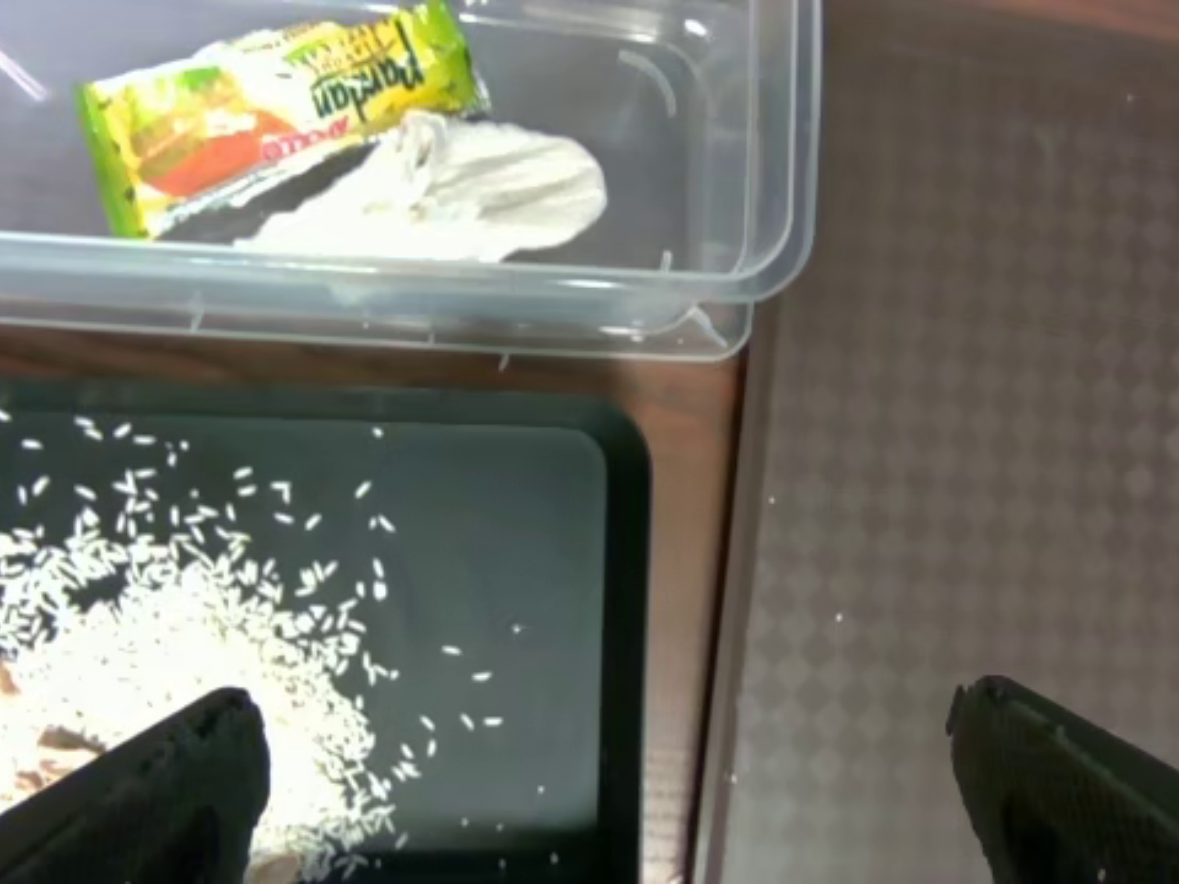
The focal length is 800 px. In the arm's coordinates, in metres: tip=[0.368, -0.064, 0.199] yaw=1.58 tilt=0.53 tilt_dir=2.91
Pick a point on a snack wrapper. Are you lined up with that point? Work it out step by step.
Snack wrapper: at (212, 124)
Where the gripper would land: (523, 565)
Error right in the picture ≈ -0.111 m
Error up in the picture ≈ 0.152 m
Picture right, in the arm's axes = (cos(yaw), sin(yaw)) = (cos(1.58), sin(1.58)) = (-0.009, 1.000)
Picture up, in the arm's axes = (-sin(yaw), cos(yaw)) = (-1.000, -0.009)
Move = error right × picture right + error up × picture up = -0.111 × (-0.009, 1.000) + 0.152 × (-1.000, -0.009) = (-0.151, -0.112) m
New position = tip + move = (0.368, -0.064) + (-0.151, -0.112) = (0.217, -0.176) m
Distance to move = √((-0.151)² + (-0.112)²) = 0.188 m
Lined up (within 0.02 m)? 0.188 ≥ 0.02, so no
